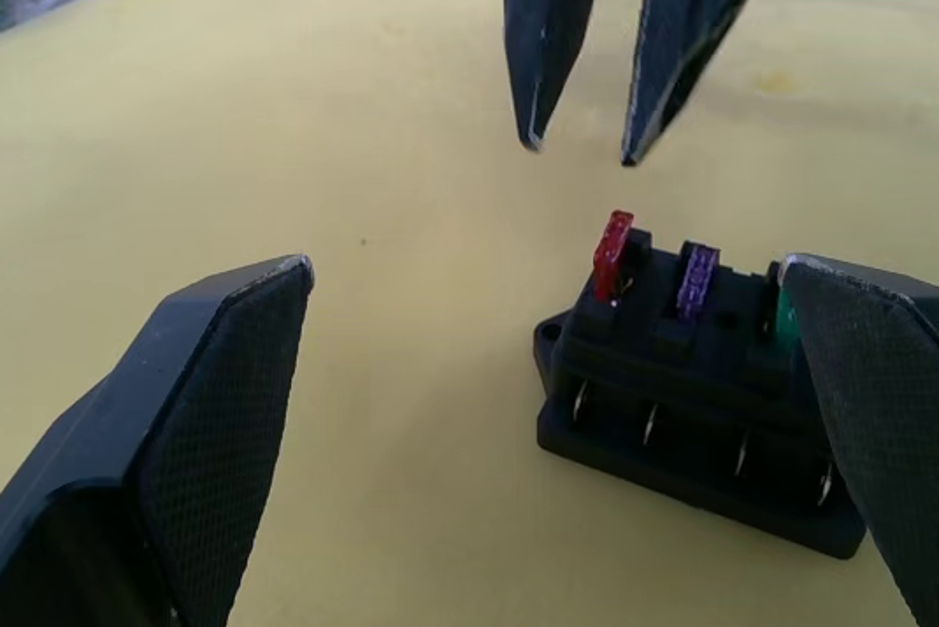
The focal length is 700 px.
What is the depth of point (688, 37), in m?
0.125
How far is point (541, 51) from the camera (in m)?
0.142
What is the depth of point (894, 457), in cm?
7.6
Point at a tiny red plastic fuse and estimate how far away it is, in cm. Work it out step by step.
Pixel: (608, 257)
Edges: (598, 298), (619, 211)
Size in pixels = √((619 − 598)² + (298 − 211)²) = 89 px
Actual size ≈ 2.0 cm
Depth = focal length × actual size ÷ size in pixels = 700 × 2.0 ÷ 89 = 15.7 cm
